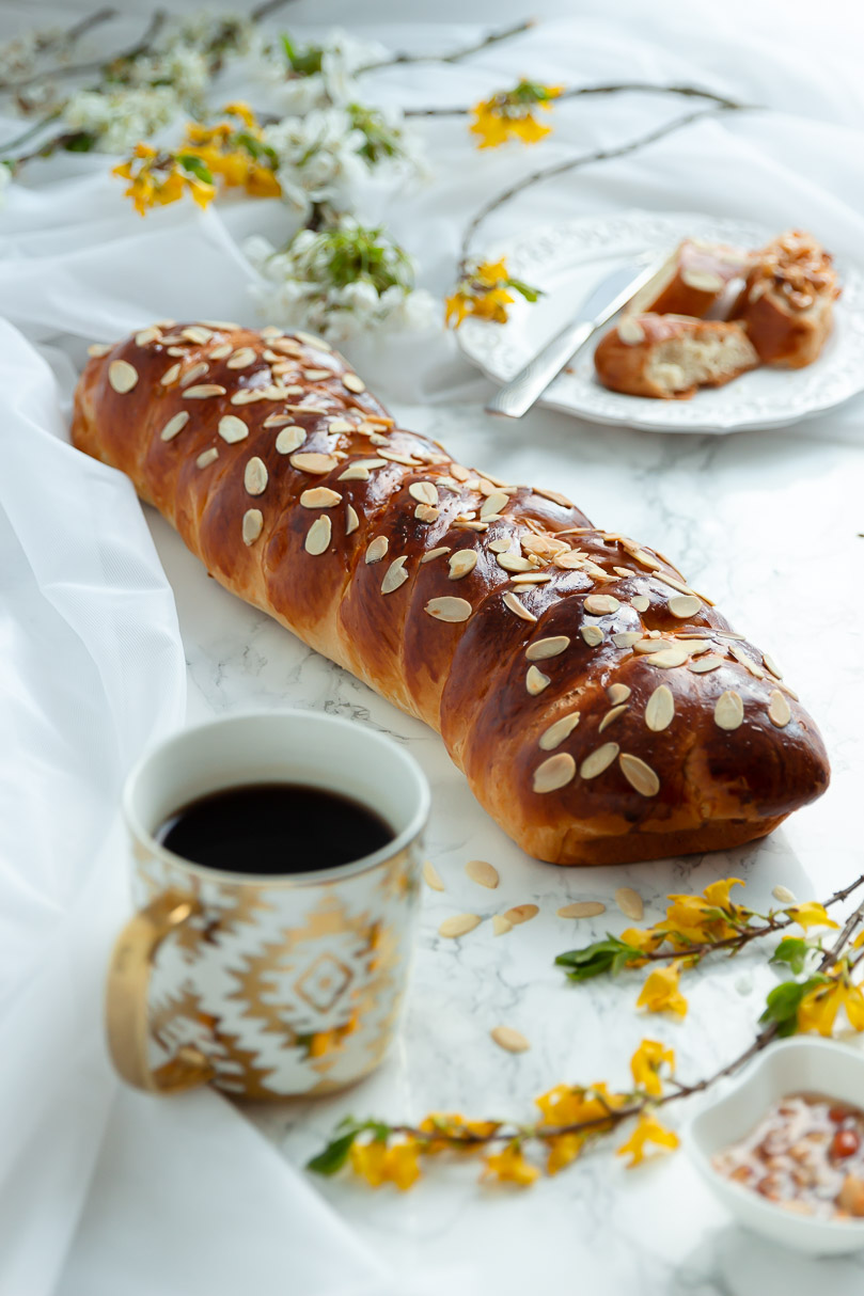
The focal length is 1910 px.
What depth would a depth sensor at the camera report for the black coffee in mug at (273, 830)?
approx. 60.1 cm

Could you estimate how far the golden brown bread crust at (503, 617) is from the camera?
approx. 70.3 cm

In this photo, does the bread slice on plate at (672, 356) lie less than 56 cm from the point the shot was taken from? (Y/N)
N

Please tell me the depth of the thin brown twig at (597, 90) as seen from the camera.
approx. 112.2 cm

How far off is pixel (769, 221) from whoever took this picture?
approx. 108.3 cm

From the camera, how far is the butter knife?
approx. 94.5 cm

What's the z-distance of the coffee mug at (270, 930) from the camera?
approx. 56.5 cm

